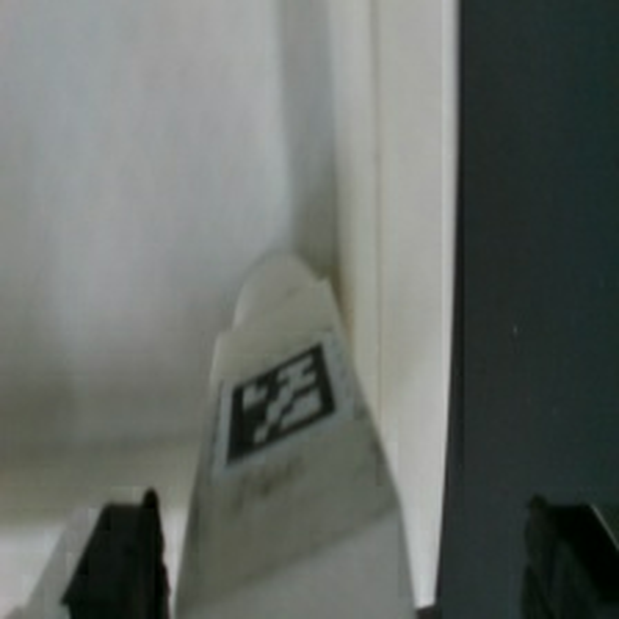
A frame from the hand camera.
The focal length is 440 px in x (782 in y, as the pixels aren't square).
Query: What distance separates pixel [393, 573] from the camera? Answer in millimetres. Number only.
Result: 61
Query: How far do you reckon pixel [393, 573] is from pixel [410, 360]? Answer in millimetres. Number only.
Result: 67
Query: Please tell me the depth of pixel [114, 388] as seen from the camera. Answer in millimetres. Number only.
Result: 141
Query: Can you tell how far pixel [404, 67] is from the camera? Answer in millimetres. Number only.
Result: 110
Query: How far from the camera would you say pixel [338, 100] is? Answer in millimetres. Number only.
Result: 133
